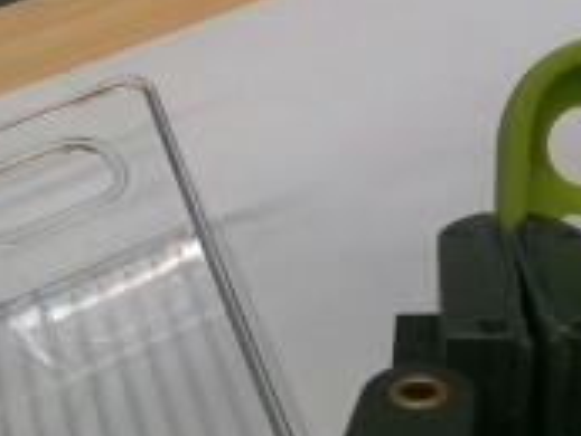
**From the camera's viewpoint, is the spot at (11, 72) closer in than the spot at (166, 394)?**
No

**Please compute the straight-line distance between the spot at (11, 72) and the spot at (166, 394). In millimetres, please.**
I'd say 224 millimetres.

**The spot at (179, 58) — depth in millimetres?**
I'd say 354 millimetres.

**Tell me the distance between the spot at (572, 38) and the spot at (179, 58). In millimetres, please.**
It's about 179 millimetres.

